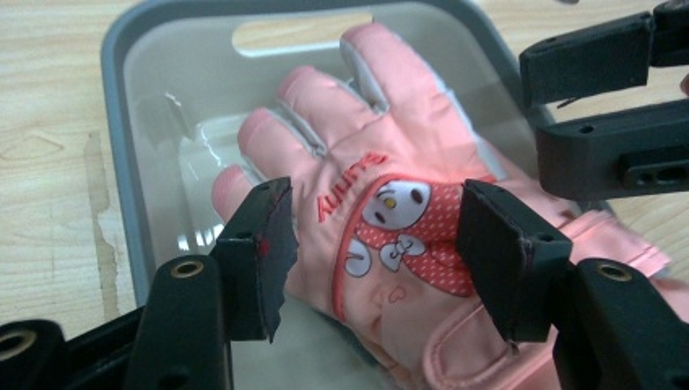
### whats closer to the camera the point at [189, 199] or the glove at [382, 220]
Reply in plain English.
The glove at [382, 220], it seems.

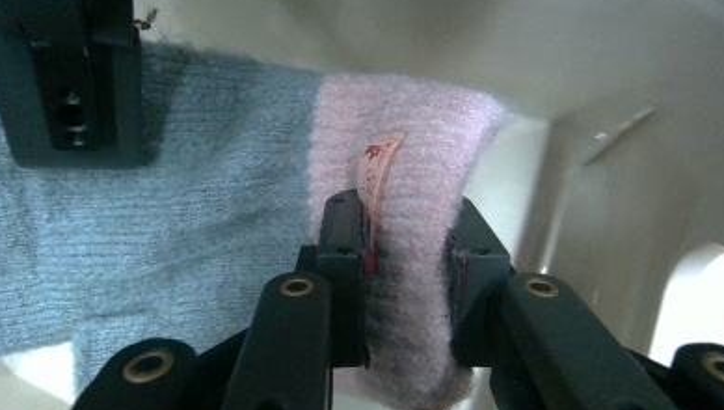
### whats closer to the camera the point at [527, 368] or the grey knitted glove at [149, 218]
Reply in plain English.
The point at [527, 368], it seems.

